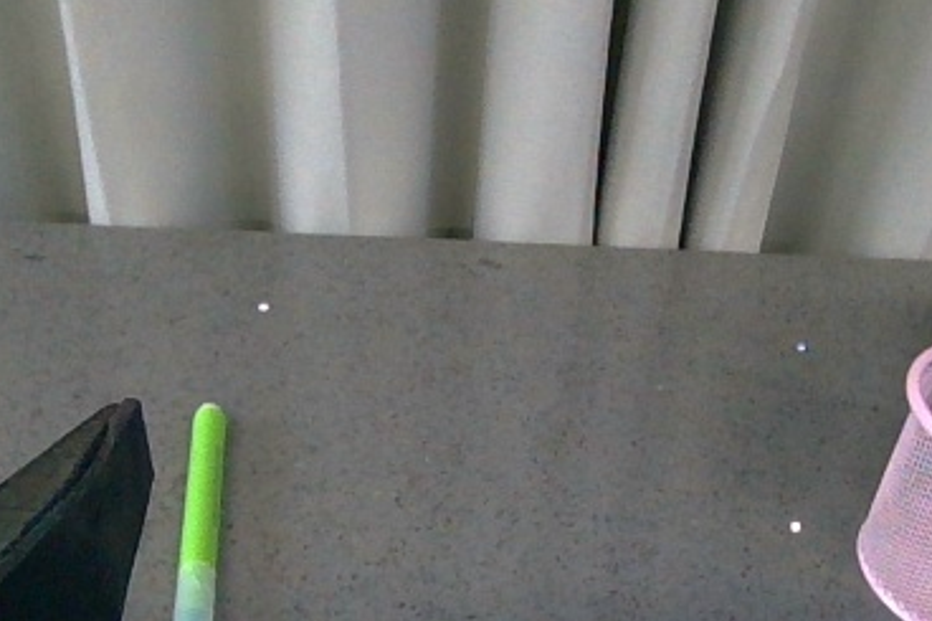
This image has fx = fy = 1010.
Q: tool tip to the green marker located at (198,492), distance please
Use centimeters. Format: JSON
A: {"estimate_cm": 37.8}
